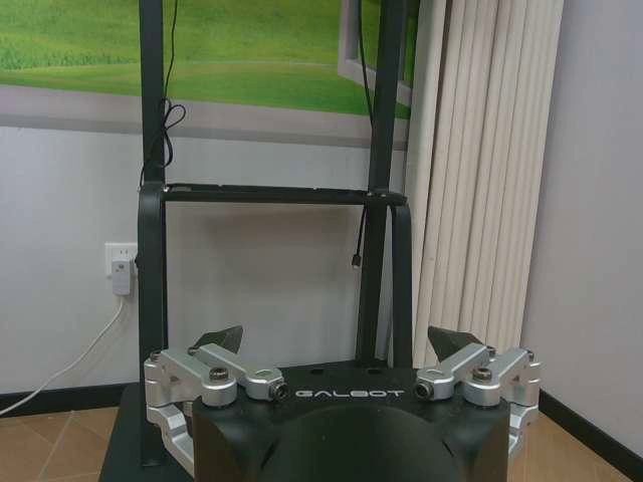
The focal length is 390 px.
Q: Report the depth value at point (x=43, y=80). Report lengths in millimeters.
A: 827 millimeters.
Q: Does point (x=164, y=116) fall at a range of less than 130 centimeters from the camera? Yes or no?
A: Yes.
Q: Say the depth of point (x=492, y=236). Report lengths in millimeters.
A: 1052 millimeters.
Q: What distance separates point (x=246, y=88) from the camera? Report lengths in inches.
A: 37.1 inches.
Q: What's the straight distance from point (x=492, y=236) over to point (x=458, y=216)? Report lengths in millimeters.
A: 124 millimeters.
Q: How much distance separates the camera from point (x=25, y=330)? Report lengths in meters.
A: 0.929 meters.
